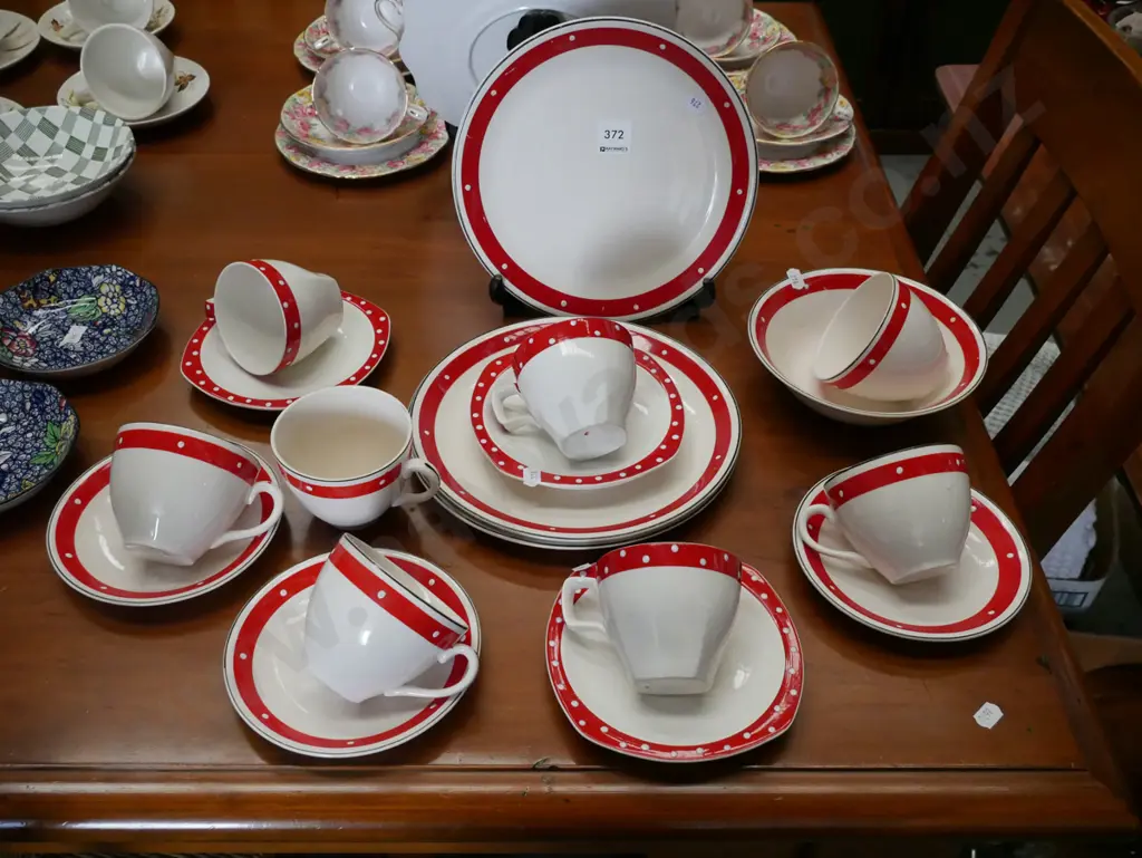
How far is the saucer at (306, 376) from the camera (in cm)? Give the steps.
Edge pixels: (180, 360), (387, 349)
Physical size ≈ 16.7 cm
Apparent size = √((387 − 180)² + (360 − 349)²) = 207 px
Focal length ≈ 1120 px
Distance = focal length × physical size / apparent size = 1120 × 16.7 / 207 = 90.4 cm
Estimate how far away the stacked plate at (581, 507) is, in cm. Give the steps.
Edge pixels: (411, 434), (741, 434)
Physical size ≈ 23.6 cm
Apparent size = 741 − 411 = 330 px
Distance = focal length × physical size / apparent size = 1120 × 23.6 / 330 = 80.1 cm
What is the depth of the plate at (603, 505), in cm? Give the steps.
Edge pixels: (411, 434), (741, 434)
Physical size ≈ 23.6 cm
Apparent size = 741 − 411 = 330 px
Distance = focal length × physical size / apparent size = 1120 × 23.6 / 330 = 80.1 cm
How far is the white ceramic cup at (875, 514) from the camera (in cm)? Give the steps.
Edge pixels: (799, 516), (971, 517)
Physical size ≈ 10.7 cm
Apparent size = √((971 − 799)² + (517 − 516)²) = 172 px
Distance = focal length × physical size / apparent size = 1120 × 10.7 / 172 = 69.7 cm
